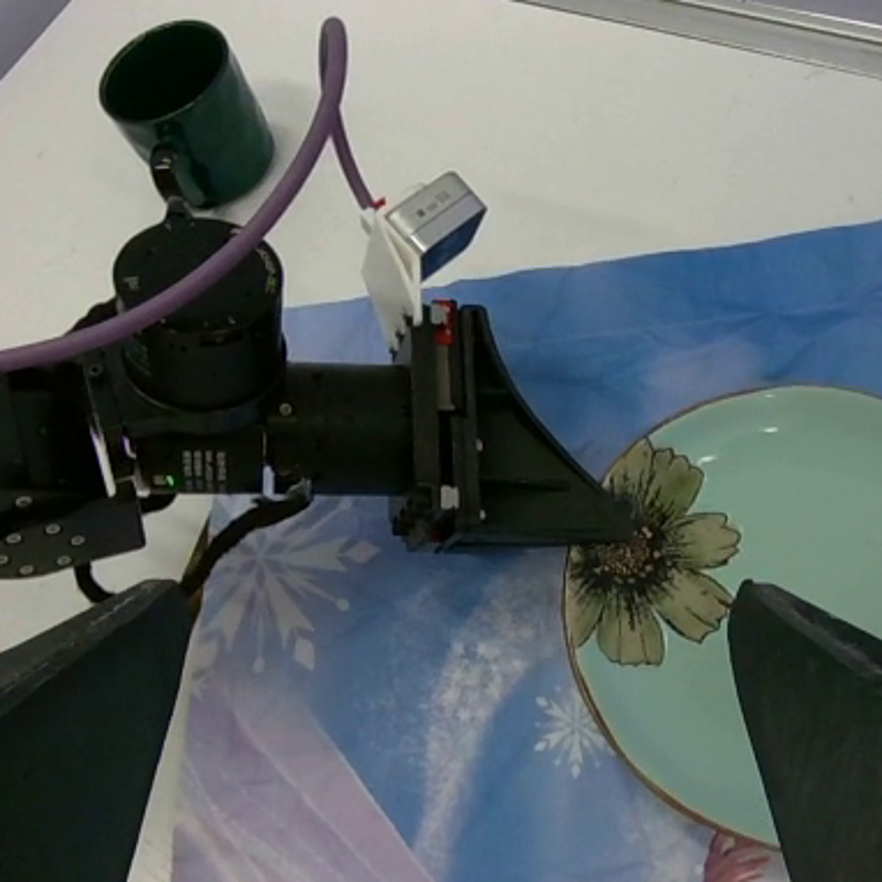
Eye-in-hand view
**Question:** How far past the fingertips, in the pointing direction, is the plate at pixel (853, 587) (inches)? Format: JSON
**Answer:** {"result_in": 5.4}

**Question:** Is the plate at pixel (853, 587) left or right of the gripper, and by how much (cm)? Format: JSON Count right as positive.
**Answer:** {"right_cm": 17.2}

